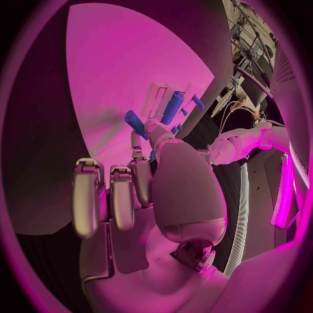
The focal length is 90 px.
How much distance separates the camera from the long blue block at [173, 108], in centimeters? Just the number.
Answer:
16
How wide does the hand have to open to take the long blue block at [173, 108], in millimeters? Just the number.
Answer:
24
